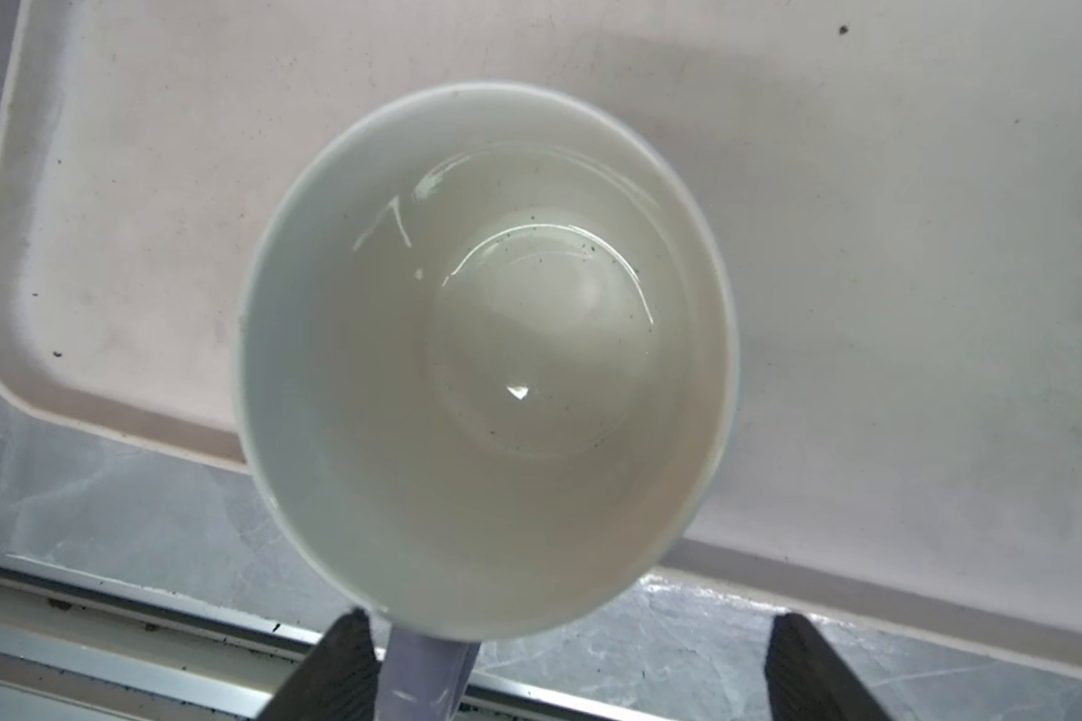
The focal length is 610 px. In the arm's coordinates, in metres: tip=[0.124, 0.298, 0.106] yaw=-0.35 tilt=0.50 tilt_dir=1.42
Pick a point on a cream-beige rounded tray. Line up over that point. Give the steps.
Cream-beige rounded tray: pixel (958, 50)
Spot straight below the gripper: (578, 626)
Error right in the picture ≈ 0.104 m
Error up in the picture ≈ 0.120 m
Picture right, in the arm's axes = (cos(yaw), sin(yaw)) = (cos(-0.35), sin(-0.35)) = (0.939, -0.343)
Picture up, in the arm's axes = (-sin(yaw), cos(yaw)) = (0.343, 0.939)
Move = error right * picture right + error up * picture up = 0.104 * (0.939, -0.343) + 0.120 * (0.343, 0.939) = (0.139, 0.077) m
Target = tip + move = (0.124, 0.298) + (0.139, 0.077) = (0.263, 0.375) m
Length of the move = sqrt(0.139^2 + 0.077^2) = 0.159 m
Lined up to begin with (within 0.02 m)? 0.159 >= 0.02, so no
